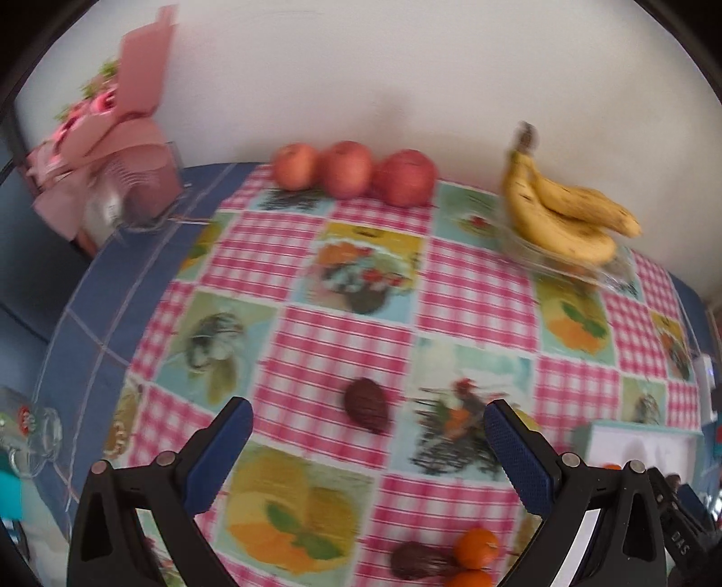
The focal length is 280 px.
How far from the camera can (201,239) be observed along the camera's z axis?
0.994 feet

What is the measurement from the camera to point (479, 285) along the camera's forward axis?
0.258 meters

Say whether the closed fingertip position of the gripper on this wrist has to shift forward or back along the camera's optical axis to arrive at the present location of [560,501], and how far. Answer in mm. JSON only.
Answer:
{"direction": "back", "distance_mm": 85}

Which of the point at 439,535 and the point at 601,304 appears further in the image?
the point at 601,304

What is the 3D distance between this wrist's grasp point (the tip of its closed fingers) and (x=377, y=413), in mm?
66

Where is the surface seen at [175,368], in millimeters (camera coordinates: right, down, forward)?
(-188, 50, 224)

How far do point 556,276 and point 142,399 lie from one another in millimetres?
477

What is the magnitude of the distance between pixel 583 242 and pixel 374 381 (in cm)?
25.0

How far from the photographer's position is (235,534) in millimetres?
155

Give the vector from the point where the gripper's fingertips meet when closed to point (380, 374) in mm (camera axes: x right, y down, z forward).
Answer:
(12, 11, 91)

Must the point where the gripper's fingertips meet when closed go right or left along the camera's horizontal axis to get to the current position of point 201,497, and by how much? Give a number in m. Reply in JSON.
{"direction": "left", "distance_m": 0.049}

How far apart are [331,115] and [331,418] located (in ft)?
1.236

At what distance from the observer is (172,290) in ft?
0.881

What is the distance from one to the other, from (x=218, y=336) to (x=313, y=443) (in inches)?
5.37

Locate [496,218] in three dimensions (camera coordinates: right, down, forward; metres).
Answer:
(0.143, -0.109, 0.266)

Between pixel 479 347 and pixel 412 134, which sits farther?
pixel 412 134

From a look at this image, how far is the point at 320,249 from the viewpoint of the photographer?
0.923 ft

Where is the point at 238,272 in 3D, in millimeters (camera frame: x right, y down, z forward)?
(-136, -49, 273)

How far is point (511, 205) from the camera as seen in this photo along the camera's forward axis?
22.1 centimetres

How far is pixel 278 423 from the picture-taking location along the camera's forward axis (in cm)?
20.4

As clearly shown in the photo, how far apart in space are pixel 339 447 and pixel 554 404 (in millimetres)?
192

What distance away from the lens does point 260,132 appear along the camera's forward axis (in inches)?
13.66

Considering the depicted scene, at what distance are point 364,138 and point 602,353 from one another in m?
0.404

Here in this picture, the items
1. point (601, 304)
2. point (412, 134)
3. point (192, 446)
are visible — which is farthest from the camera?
point (412, 134)

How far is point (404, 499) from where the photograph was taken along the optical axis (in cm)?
17.4

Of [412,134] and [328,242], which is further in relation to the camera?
[412,134]

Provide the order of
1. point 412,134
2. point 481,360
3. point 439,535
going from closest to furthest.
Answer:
1. point 439,535
2. point 481,360
3. point 412,134
